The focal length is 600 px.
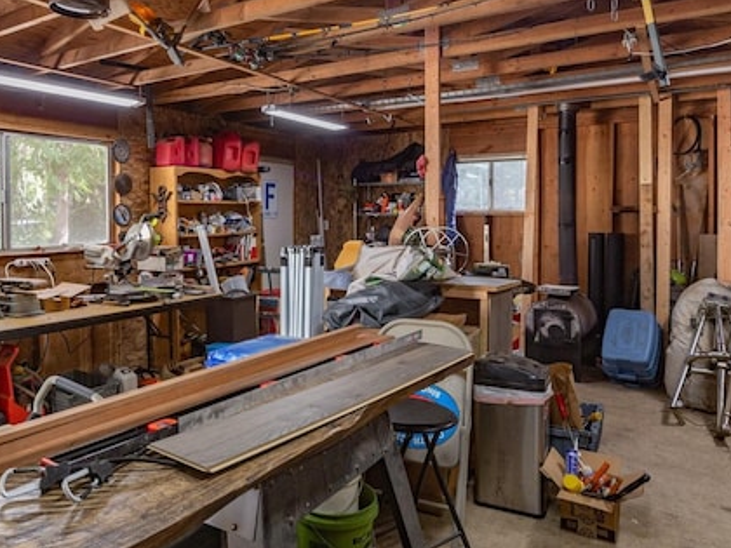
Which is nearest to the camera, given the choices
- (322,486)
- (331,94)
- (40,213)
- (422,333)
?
(322,486)

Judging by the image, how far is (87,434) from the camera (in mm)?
1310

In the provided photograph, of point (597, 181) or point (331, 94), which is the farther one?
point (597, 181)

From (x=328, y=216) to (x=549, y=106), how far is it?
3.19 metres

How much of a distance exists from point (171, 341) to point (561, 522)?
3992 mm

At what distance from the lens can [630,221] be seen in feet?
22.4

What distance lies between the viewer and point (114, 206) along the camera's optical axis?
18.0ft

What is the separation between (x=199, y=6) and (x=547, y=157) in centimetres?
467

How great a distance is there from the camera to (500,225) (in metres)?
7.45

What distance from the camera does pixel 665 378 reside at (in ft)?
17.9

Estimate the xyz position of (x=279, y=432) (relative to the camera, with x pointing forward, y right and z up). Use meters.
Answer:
(1.35, -0.20, -0.36)

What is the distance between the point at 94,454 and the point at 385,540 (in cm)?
195

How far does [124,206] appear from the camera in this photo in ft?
17.8

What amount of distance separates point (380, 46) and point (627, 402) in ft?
11.5

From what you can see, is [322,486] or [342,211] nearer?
[322,486]

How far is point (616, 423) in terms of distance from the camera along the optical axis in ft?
15.4

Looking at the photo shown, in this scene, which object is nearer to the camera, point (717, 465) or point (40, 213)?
point (717, 465)

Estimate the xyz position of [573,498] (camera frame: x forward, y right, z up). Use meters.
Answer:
(2.97, 0.96, -1.05)

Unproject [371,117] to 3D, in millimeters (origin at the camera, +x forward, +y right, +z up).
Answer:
(7109, 58, 1869)

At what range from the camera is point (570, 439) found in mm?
3501

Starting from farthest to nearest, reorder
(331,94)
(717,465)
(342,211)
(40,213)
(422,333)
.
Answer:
(342,211), (331,94), (40,213), (717,465), (422,333)

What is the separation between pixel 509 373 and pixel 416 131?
17.5 ft

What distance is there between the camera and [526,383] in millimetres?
3129
